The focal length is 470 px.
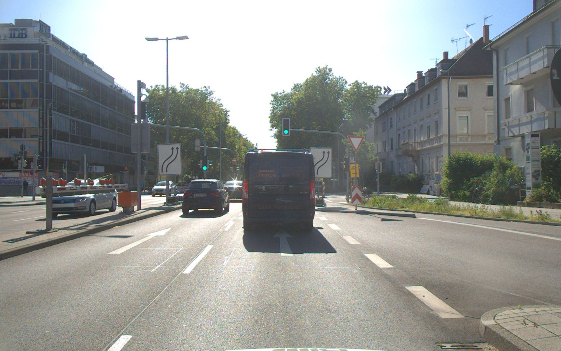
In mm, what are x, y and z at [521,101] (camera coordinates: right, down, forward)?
(16436, -4691, 32770)

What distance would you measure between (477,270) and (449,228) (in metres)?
6.18

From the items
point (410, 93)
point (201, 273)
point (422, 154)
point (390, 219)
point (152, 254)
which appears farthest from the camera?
point (410, 93)

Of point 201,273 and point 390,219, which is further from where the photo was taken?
point 390,219

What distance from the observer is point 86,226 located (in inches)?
529

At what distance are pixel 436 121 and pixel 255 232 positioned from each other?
138 ft

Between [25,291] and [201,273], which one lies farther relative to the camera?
[201,273]

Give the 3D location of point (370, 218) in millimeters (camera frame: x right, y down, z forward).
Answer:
(3107, 1582, 17100)

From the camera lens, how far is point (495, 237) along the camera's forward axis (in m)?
11.3

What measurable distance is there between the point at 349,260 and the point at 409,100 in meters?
54.5

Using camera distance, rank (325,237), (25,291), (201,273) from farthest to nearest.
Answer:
1. (325,237)
2. (201,273)
3. (25,291)

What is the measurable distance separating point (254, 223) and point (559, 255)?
7017 mm

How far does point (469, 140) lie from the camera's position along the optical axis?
48.2 meters

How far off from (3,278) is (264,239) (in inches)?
232

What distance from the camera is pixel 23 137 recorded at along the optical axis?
182 feet

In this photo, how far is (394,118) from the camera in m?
67.9

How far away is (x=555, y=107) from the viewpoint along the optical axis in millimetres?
27263

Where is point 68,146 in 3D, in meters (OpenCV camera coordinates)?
(-27.73, -3.21, 60.38)

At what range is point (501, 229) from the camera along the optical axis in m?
12.8

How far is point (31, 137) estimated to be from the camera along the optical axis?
5531cm

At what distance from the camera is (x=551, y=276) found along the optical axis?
23.1 ft

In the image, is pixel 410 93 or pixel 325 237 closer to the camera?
pixel 325 237

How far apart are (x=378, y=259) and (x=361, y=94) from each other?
70550 mm
